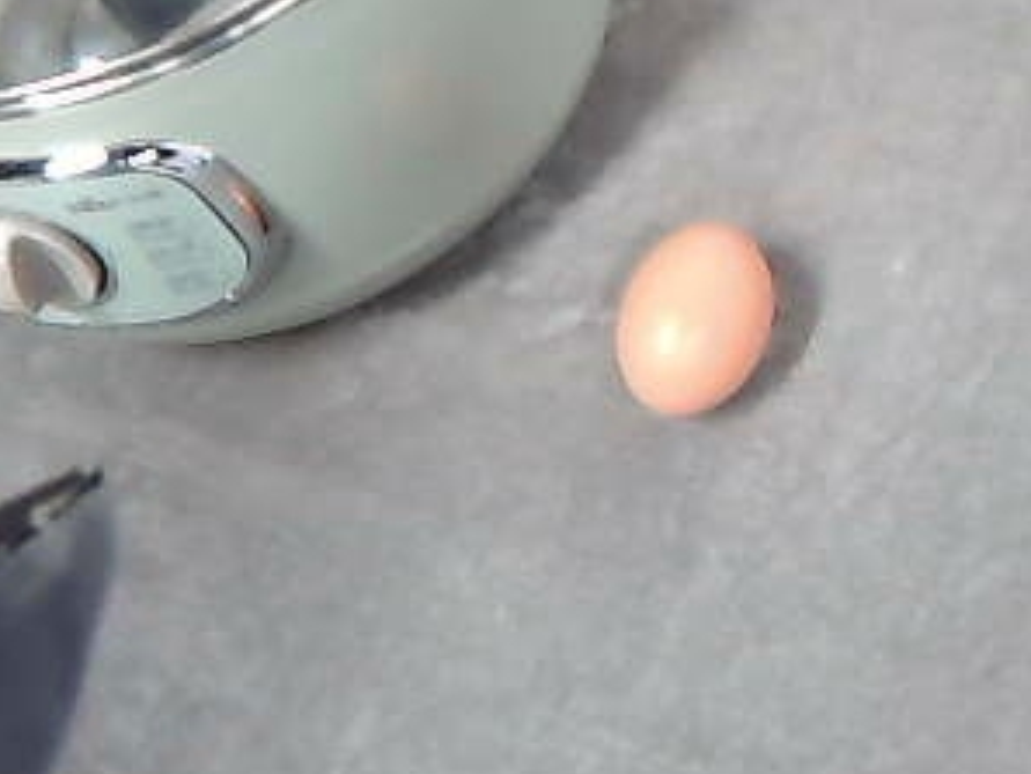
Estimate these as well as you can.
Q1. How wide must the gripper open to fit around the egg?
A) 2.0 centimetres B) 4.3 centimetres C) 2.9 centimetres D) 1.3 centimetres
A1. B

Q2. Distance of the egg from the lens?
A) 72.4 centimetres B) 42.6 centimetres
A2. B

